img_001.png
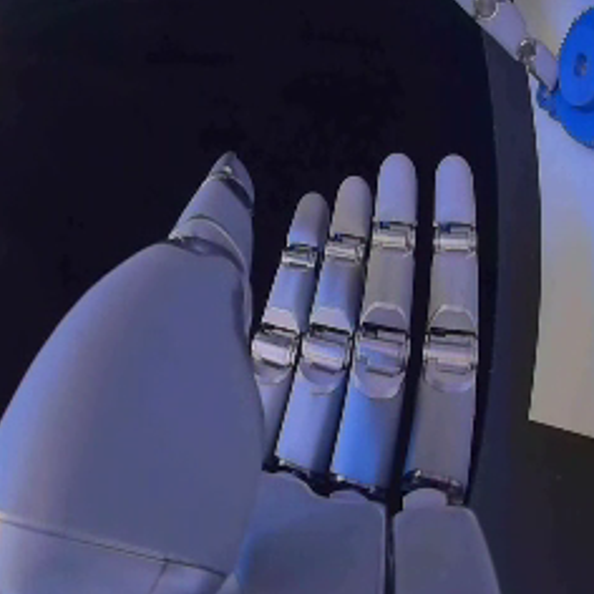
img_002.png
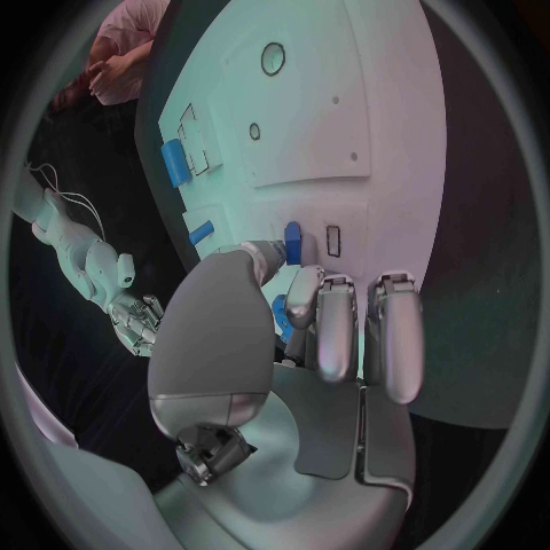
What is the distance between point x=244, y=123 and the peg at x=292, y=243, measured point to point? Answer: 9.8 centimeters
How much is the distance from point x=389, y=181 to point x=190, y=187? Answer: 27.7 centimeters
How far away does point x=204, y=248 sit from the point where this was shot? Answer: 27.6 centimeters
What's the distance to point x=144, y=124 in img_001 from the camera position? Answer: 59.8 centimeters
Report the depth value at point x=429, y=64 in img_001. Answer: 57.1 centimeters
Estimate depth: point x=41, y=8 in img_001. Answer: 65.5 centimeters
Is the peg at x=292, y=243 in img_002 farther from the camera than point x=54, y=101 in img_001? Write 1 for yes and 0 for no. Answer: 0
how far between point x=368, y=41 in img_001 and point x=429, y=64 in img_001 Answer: 11.8 centimeters
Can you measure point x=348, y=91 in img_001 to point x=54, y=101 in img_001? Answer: 67.5 centimeters
